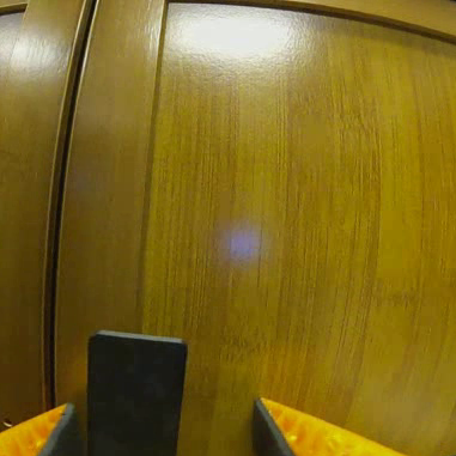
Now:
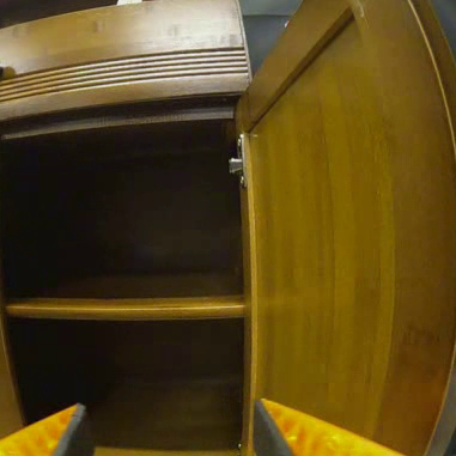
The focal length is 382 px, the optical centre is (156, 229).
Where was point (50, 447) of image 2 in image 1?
on the gripper
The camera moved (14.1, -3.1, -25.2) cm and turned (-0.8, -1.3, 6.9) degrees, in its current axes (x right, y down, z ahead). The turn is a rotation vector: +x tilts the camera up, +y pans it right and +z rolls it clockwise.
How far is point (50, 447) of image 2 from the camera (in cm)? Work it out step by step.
In image 1: it moves with the camera, so can't triangulate
Estimated depth ≈ 11.0 cm
